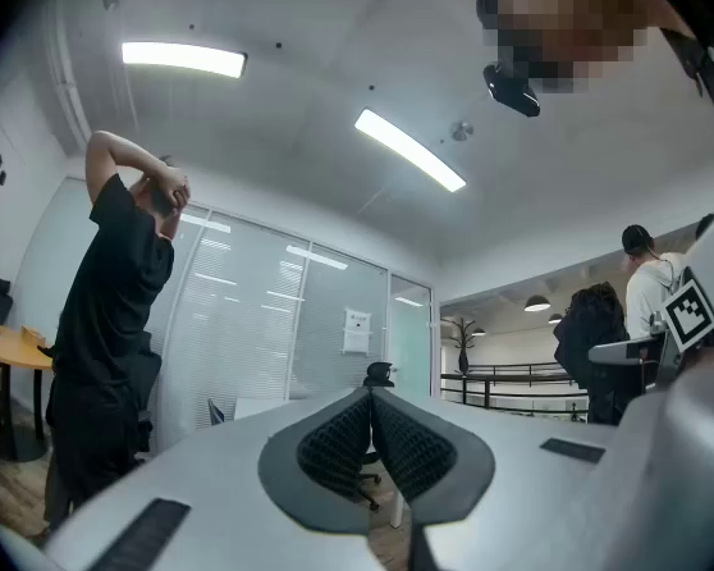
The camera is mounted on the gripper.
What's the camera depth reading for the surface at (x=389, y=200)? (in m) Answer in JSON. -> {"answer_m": 2.56}
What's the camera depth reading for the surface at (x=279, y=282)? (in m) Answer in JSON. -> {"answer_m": 1.62}
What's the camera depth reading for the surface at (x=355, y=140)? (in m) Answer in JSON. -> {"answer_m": 1.94}
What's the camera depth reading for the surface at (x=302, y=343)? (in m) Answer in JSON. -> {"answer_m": 1.56}
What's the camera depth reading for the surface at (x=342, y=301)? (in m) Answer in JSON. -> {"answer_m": 1.86}
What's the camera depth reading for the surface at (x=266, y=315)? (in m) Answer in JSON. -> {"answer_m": 1.49}
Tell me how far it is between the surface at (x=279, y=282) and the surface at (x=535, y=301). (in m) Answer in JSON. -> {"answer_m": 3.71}
